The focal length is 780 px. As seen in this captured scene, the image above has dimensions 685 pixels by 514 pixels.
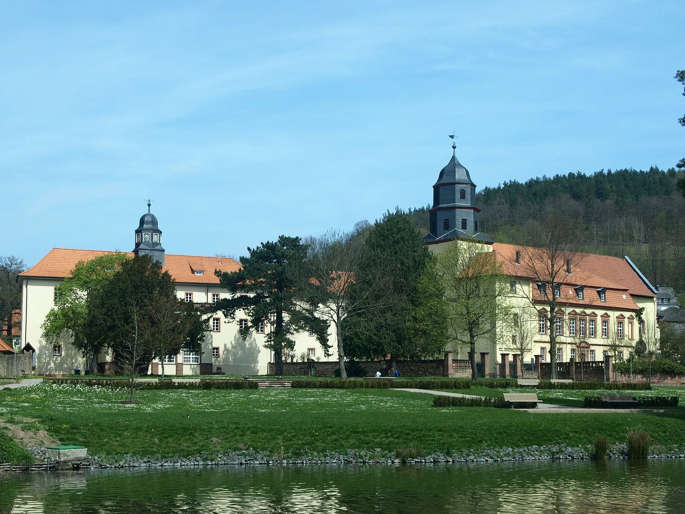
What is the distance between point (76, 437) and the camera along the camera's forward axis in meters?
23.2

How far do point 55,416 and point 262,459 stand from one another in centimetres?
763

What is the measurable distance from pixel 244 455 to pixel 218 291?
5727 cm

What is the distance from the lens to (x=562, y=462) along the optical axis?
923 inches

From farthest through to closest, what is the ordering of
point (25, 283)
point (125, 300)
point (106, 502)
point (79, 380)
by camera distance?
point (25, 283) > point (125, 300) > point (79, 380) > point (106, 502)

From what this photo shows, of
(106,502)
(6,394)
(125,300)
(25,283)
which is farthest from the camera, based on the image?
(25,283)

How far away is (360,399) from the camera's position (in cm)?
3603

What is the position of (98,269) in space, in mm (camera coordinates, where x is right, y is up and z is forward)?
(-20922, -1064, 66996)

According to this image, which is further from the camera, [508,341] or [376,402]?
[508,341]

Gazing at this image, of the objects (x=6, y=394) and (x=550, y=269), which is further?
(x=550, y=269)

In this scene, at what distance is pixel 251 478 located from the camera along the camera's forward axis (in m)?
20.3

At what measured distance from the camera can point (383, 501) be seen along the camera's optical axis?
1713 centimetres

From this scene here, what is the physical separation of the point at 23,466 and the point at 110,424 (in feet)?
12.9

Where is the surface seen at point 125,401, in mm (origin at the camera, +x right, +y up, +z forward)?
(-9051, -6034, 32561)

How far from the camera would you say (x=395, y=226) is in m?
64.3

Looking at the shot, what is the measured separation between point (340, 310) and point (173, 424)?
119 ft

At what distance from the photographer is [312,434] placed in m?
24.6

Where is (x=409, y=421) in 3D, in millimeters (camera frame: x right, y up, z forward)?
(2270, -5590, 26594)

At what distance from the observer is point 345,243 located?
6147 centimetres

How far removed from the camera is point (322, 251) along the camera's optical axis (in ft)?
203

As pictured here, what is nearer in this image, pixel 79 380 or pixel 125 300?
pixel 79 380

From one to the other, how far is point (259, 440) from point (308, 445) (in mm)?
1515

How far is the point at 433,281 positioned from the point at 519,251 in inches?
721
